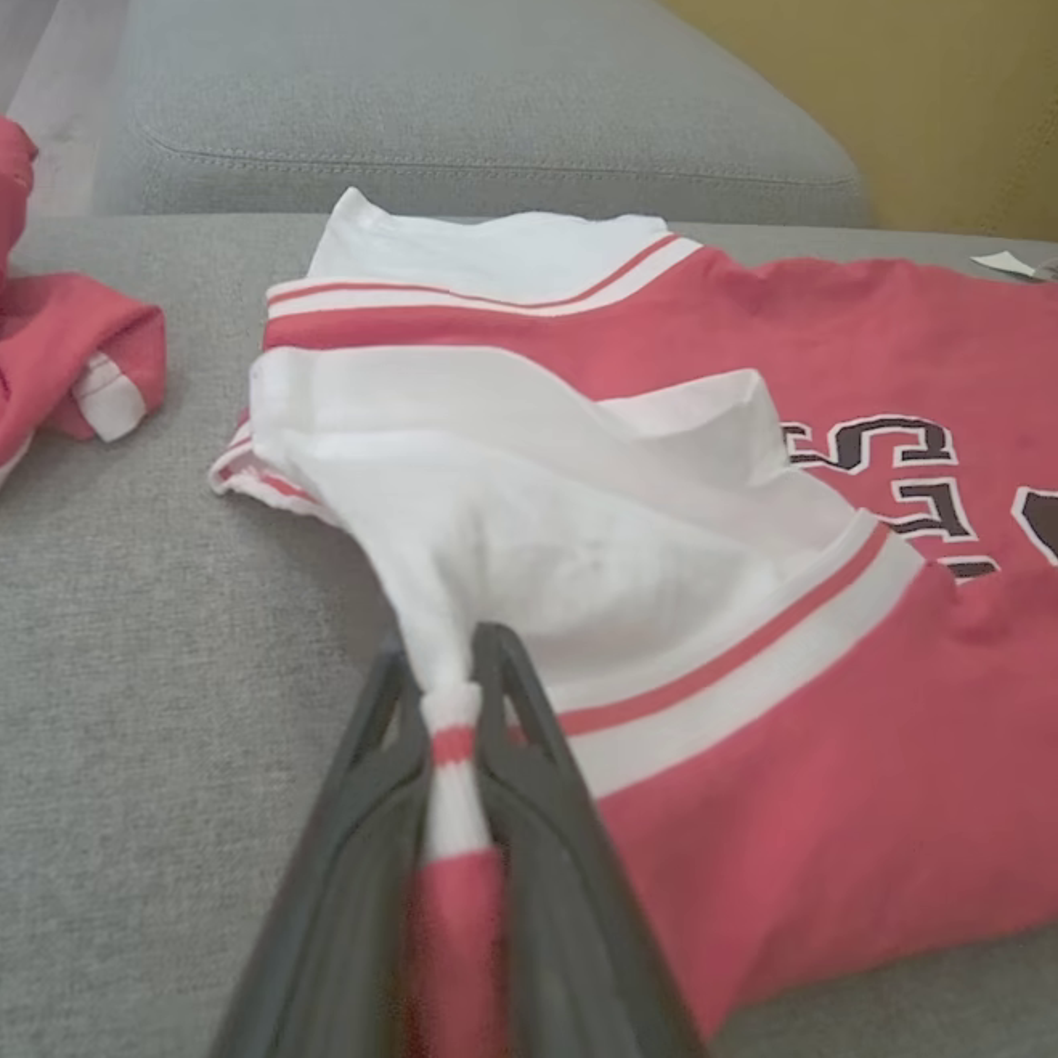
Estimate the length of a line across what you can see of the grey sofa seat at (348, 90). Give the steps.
True span ~ 52.5 cm
Opposite edges: (111, 86), (786, 98)
Span in pixels = sqrt((786 - 111)**2 + (98 - 86)**2) = 675 px
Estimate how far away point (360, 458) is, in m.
0.156
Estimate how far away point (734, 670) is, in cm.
15.4
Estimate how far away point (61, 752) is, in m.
0.150
